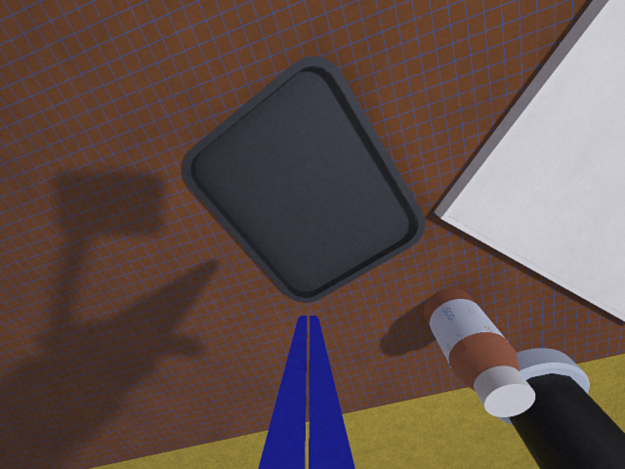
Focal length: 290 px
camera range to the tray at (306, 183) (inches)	8.2
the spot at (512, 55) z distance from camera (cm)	17.8
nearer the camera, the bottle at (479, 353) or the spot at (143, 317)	bottle at (479, 353)
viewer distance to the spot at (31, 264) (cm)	24.0
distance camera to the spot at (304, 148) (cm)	19.8
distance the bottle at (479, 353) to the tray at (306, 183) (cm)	16.4
